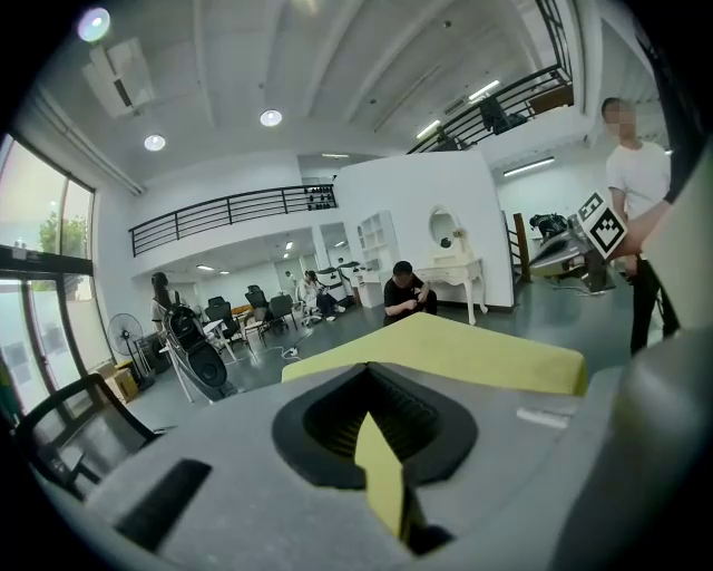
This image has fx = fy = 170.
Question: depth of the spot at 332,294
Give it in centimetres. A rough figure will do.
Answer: 393 cm.

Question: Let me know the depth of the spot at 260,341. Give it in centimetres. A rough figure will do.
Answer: 306 cm.

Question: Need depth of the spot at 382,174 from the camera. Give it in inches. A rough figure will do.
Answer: 116 in.

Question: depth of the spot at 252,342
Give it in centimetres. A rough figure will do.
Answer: 309 cm.

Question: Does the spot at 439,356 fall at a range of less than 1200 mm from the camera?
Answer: Yes.

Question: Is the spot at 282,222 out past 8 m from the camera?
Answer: No.

